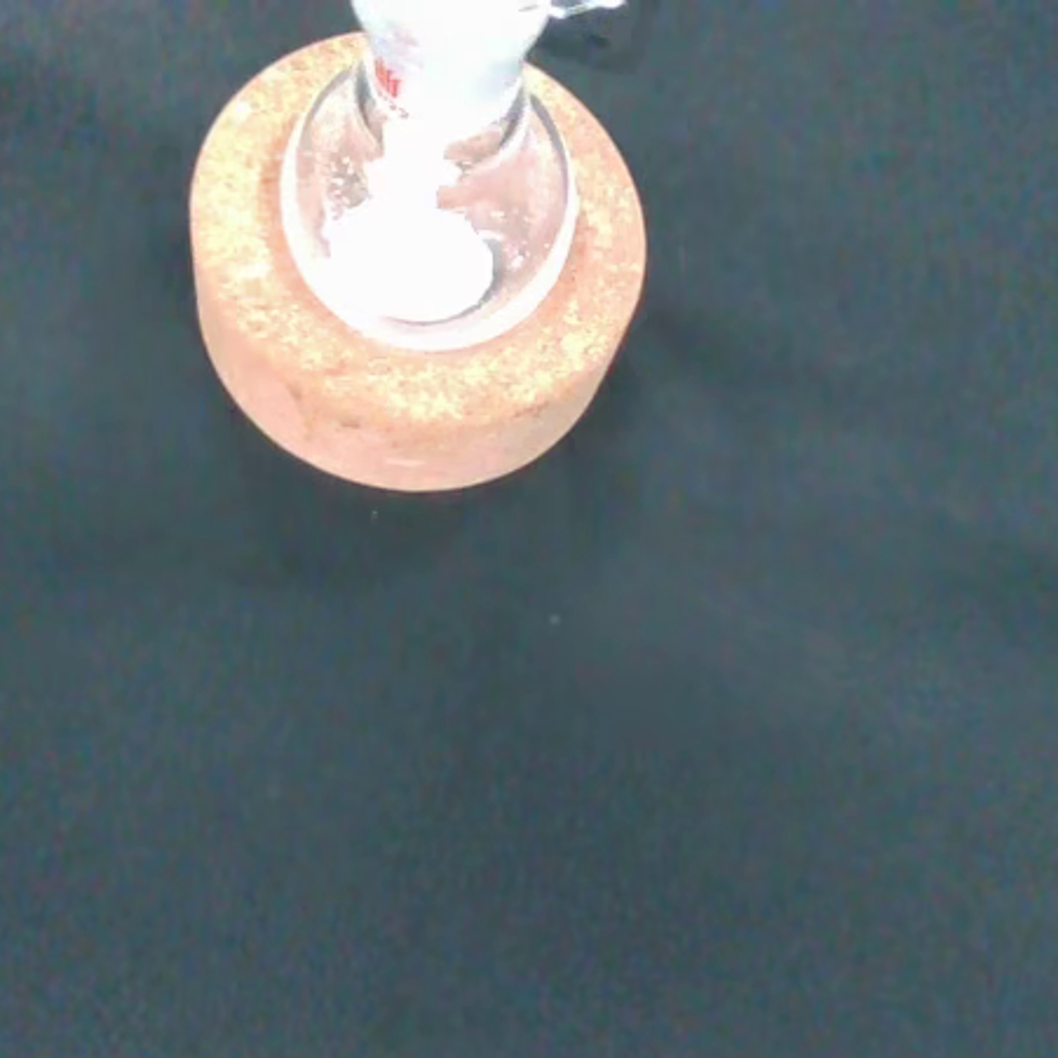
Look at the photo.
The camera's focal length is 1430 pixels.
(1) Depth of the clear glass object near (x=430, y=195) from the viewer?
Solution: 226 millimeters
